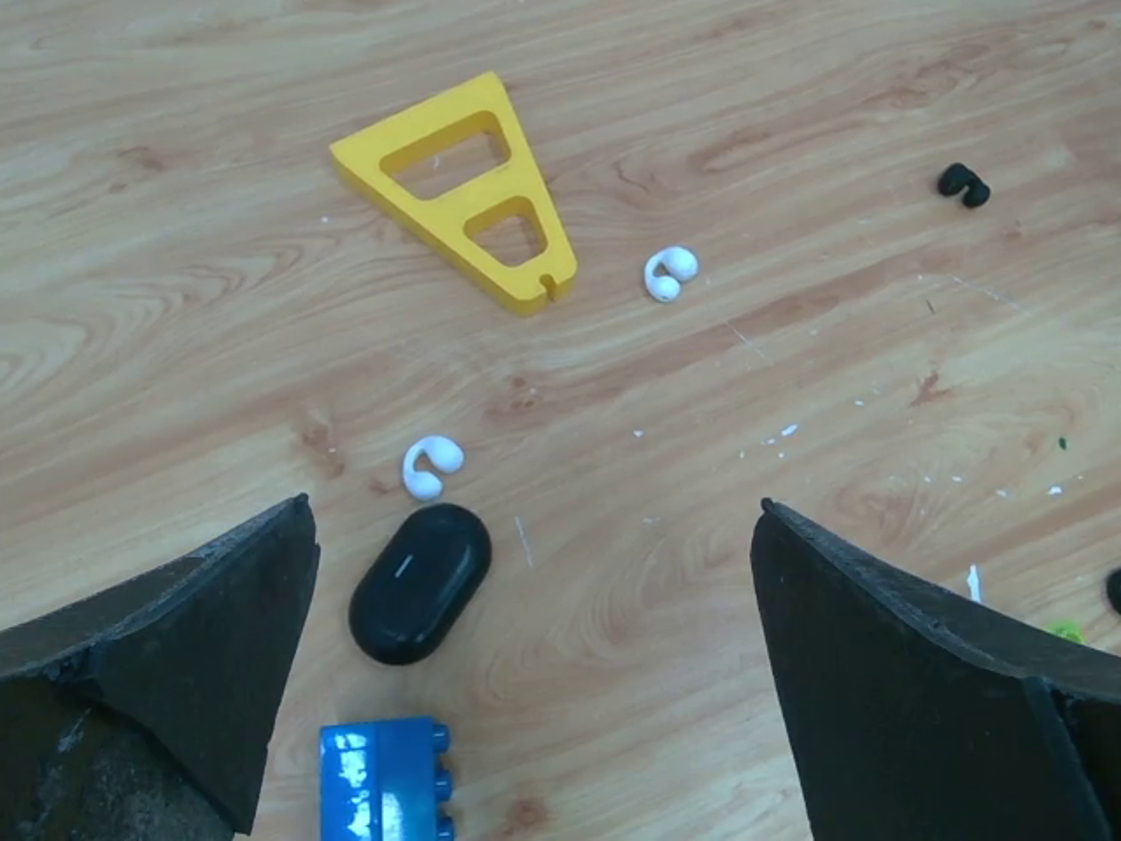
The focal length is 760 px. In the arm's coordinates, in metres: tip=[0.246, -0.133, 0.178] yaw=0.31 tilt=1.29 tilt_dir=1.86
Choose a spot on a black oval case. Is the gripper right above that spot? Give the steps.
Black oval case: at (421, 580)
Where the gripper would land: (509, 634)
Gap right in the picture ≈ -0.035 m
Gap up in the picture ≈ 0.016 m
Picture right, in the arm's axes = (cos(yaw), sin(yaw)) = (cos(0.31), sin(0.31)) = (0.952, 0.305)
Picture up, in the arm's axes = (-sin(yaw), cos(yaw)) = (-0.305, 0.952)
Move = gap right × picture right + gap up × picture up = -0.035 × (0.952, 0.305) + 0.016 × (-0.305, 0.952) = (-0.038, 0.005) m
New position = tip + move = (0.246, -0.133) + (-0.038, 0.005) = (0.208, -0.128) m
Distance to move = √((-0.038)² + 0.005²) = 0.038 m
Lined up (within 0.02 m)? 0.038 ≥ 0.02, so no
